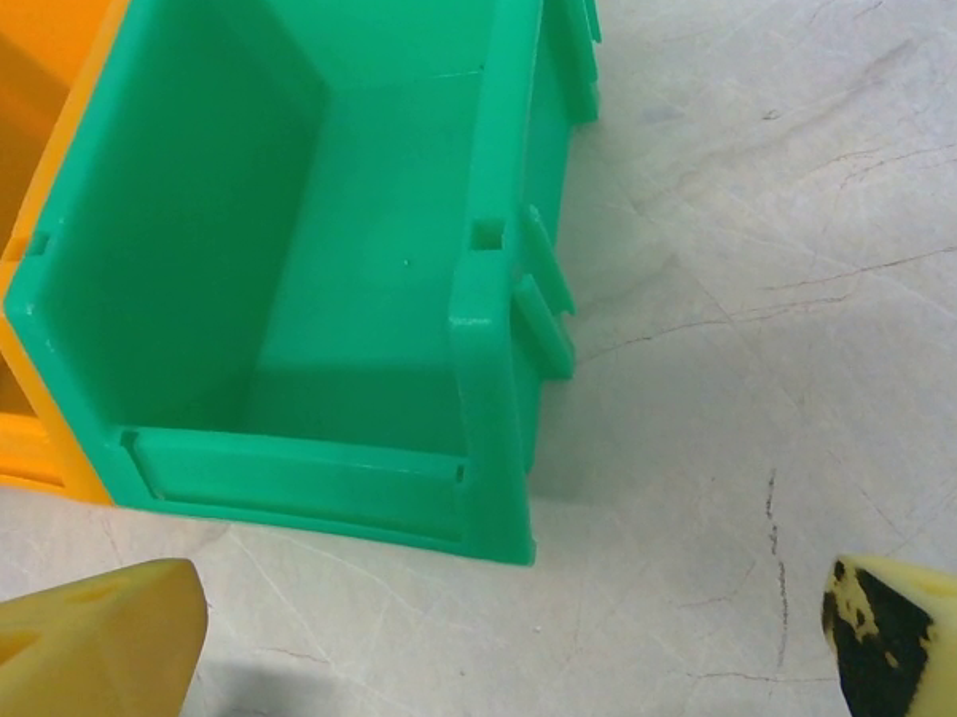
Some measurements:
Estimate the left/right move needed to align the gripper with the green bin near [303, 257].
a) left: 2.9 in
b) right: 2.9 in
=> a
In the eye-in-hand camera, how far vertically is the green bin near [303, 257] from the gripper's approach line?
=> up: 0.2 in
